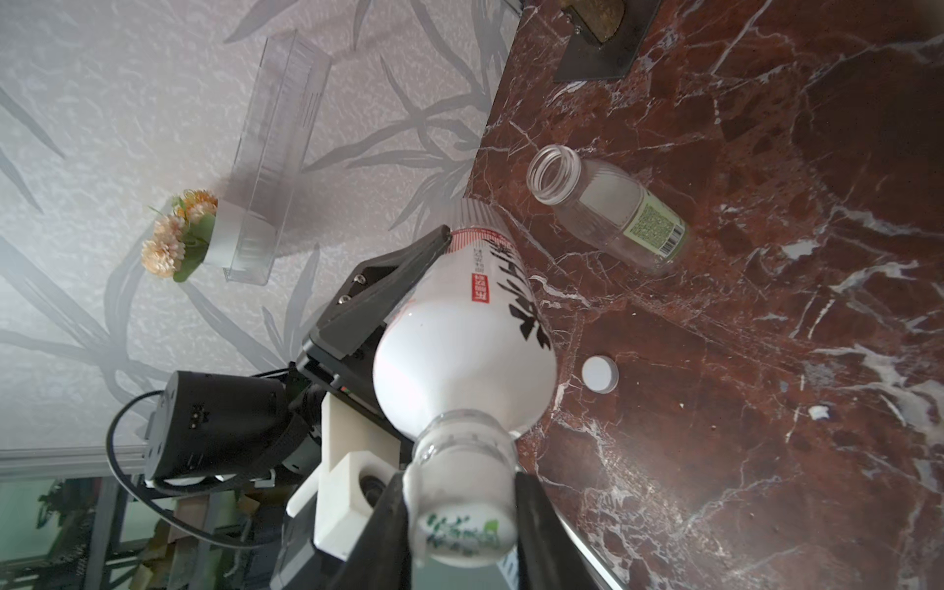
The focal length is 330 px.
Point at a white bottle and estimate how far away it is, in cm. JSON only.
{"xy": [463, 361], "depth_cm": 11.4}
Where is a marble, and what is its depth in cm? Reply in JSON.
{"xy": [752, 468], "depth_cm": 27.4}
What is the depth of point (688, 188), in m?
0.353
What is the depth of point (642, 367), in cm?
35.9
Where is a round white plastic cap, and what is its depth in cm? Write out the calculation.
Location: (601, 373)
Edge pixels: (581, 374), (618, 374)
Span in pixels = 618 − 581 = 37 px
Actual span ≈ 4.2 cm
Distance = focal length × actual span ÷ span in pixels = 330 × 4.2 ÷ 37 = 37.5 cm
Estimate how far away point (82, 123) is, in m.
0.464
